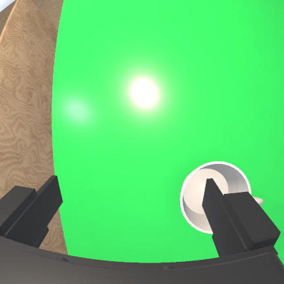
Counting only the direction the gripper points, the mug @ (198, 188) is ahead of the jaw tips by 17.1 centimeters.
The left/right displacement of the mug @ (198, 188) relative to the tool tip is 10.2 centimeters to the right.
